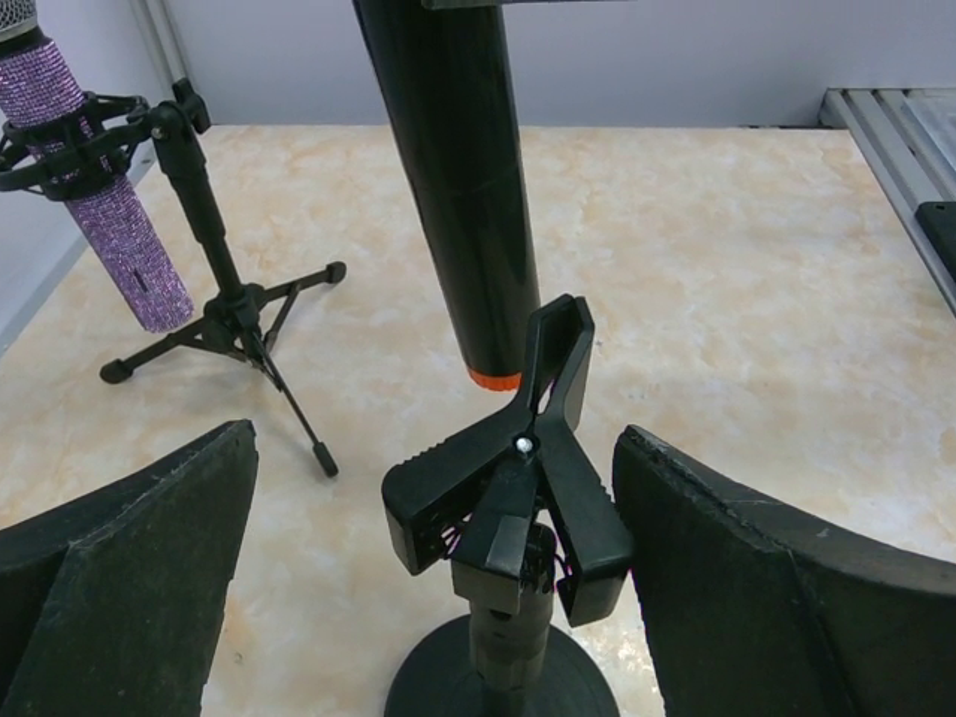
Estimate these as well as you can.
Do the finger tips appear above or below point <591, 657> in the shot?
Above
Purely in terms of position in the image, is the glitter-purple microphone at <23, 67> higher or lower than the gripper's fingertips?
Higher
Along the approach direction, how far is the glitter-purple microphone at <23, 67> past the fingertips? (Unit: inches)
Approximately 9.5in
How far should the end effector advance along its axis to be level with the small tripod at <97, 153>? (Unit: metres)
Approximately 0.221m
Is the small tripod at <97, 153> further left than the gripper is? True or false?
True
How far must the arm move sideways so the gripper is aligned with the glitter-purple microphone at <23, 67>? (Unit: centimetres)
Left by 20.6cm
